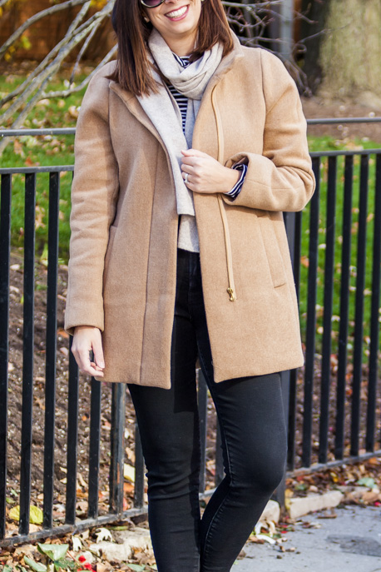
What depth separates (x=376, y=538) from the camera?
787 cm

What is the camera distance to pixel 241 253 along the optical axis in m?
5.01

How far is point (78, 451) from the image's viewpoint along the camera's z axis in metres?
8.47

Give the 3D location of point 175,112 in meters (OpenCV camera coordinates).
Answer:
(-0.04, -0.46, 5.07)

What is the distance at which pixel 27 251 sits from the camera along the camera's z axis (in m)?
6.81

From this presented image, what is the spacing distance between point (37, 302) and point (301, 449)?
1.95 metres

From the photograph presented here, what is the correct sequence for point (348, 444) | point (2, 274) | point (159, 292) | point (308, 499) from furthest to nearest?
point (348, 444) > point (308, 499) > point (2, 274) > point (159, 292)

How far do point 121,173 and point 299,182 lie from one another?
49cm

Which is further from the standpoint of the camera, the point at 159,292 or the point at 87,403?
the point at 87,403

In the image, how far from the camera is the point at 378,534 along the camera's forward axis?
26.1 feet

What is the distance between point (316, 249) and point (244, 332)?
11.6 feet

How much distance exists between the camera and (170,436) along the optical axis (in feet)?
16.8

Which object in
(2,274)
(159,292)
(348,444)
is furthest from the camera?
(348,444)

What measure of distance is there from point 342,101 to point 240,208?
1800 cm

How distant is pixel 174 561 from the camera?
16.9 ft

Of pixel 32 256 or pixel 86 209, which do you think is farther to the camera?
pixel 32 256

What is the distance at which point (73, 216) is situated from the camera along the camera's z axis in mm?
5208

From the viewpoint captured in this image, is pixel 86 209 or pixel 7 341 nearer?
pixel 86 209

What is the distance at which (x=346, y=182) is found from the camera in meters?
8.58

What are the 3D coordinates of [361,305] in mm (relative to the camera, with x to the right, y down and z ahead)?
(814, 95, 9067)

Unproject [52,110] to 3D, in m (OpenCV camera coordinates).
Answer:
(-1.33, -1.69, 18.38)

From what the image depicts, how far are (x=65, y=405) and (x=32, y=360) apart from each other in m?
2.18

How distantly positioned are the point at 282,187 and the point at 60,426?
12.5 feet
